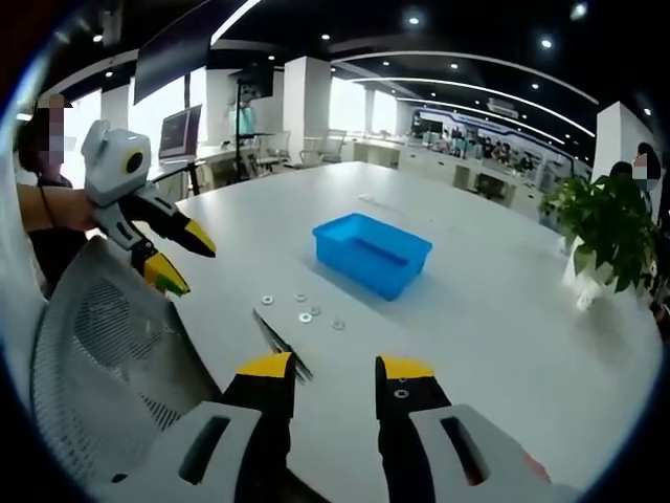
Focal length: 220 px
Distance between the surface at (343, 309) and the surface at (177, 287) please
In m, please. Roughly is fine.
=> 0.20 meters
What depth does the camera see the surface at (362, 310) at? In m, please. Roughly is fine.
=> 0.29 meters
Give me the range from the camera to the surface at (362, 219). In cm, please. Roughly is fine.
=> 43 centimeters
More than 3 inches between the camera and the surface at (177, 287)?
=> yep
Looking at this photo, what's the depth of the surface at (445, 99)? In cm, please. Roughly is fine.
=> 408 centimeters
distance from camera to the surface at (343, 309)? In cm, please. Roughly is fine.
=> 29 centimeters
